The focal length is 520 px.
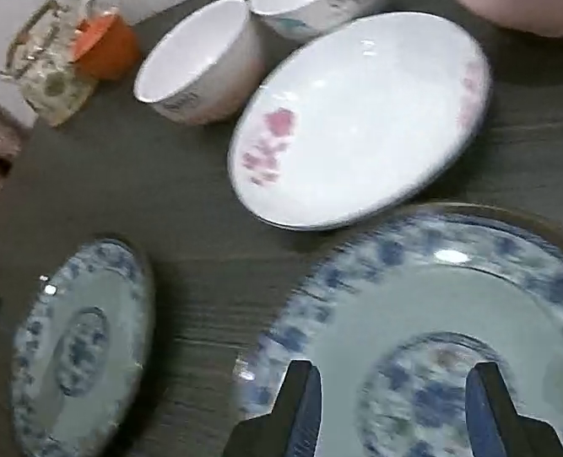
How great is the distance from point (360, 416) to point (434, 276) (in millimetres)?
74

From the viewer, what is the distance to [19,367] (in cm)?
40.0

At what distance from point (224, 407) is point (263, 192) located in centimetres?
12.9

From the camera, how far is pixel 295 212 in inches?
11.89

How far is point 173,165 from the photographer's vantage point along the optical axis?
0.435 meters

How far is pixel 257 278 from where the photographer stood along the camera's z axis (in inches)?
12.44

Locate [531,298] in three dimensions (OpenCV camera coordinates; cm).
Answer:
(10.5, 3.0, 20.1)

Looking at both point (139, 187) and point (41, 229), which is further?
point (41, 229)

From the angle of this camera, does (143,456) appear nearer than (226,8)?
Yes

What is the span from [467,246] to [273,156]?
0.158 meters

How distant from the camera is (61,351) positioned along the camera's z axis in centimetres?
39.0

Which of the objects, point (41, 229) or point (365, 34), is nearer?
point (365, 34)

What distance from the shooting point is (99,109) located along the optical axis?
1.992 ft

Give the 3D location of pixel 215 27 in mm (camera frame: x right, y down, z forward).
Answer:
(-62, -173, 428)

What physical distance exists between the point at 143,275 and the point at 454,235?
0.212 metres

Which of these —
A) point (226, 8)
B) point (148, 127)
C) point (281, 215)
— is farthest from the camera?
point (148, 127)

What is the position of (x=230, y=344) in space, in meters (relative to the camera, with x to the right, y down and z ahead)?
(-0.032, 0.068, 0.302)

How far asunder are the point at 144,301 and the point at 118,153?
0.751 ft

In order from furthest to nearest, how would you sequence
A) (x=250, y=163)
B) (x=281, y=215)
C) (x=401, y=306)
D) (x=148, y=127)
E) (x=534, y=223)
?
(x=148, y=127), (x=250, y=163), (x=281, y=215), (x=401, y=306), (x=534, y=223)

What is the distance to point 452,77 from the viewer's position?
287mm

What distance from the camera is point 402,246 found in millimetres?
246

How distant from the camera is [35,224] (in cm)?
55.4

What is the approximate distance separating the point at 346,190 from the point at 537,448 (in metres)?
0.230
